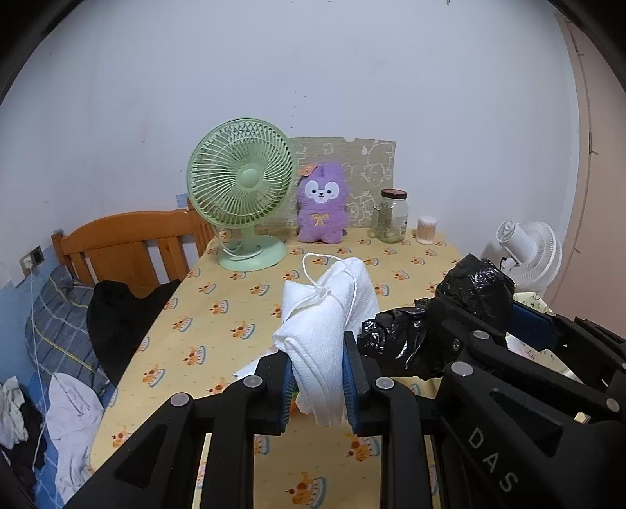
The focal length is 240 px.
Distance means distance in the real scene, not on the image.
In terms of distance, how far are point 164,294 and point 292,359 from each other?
2.949 feet

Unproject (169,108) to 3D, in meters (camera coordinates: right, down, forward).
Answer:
(-0.452, -0.511, 0.507)

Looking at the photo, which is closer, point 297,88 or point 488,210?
point 297,88

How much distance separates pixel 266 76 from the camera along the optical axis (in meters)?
0.50

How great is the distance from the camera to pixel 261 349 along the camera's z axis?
1.102 feet

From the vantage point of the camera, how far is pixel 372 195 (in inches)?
27.66

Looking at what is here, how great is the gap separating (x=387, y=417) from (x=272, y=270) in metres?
0.49

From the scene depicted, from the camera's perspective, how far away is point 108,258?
0.72 m

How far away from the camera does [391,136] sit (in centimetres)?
60.7

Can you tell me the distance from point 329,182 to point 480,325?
0.59m

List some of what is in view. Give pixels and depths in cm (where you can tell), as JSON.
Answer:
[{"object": "glass jar", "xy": [391, 215]}, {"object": "yellow table", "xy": [219, 313], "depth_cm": 40.3}, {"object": "purple plush toy", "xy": [323, 208], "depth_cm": 61.1}, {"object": "cotton-swab tub", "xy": [427, 230], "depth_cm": 63.0}, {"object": "green desk fan", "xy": [243, 192], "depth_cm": 40.5}]

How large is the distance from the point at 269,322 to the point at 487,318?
33.7cm

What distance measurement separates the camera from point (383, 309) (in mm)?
409

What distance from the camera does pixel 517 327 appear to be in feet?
0.32

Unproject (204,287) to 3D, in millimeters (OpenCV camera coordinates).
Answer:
(-237, 29, 474)

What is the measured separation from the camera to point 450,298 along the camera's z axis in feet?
0.37

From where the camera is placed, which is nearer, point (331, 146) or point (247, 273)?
point (247, 273)
